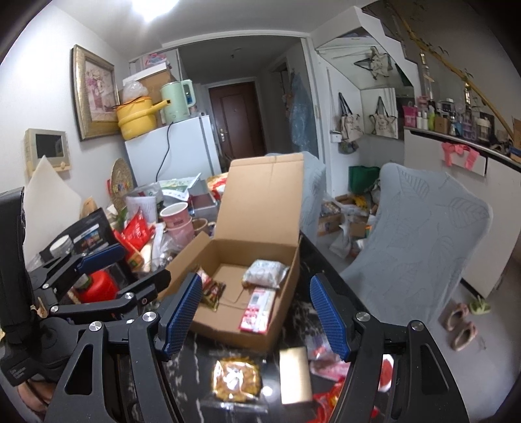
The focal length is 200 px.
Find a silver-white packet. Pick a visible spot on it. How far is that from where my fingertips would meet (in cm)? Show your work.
Where the fingertips would meet: pixel (258, 277), depth ~ 12.9 cm
Silver-white packet: pixel (265, 273), depth ~ 43.3 cm
Ahead = object depth - fingertip depth = 43.3 - 12.9 = 30.4 cm
Right of the fingertips ~ 1.9 cm
Down from the fingertips ~ 7.7 cm
Straight-line distance = sqrt(ahead**2 + right**2 + down**2) = sqrt(30.4**2 + 1.9**2 + 7.7**2) = 31.4 cm
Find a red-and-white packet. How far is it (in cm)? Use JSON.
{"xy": [257, 309], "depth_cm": 39.2}
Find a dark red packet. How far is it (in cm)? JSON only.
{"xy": [212, 293], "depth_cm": 43.6}
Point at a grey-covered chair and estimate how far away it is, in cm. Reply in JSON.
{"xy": [423, 254], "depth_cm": 44.6}
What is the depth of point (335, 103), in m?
1.66
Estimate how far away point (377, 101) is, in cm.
172.5
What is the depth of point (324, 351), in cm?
25.7
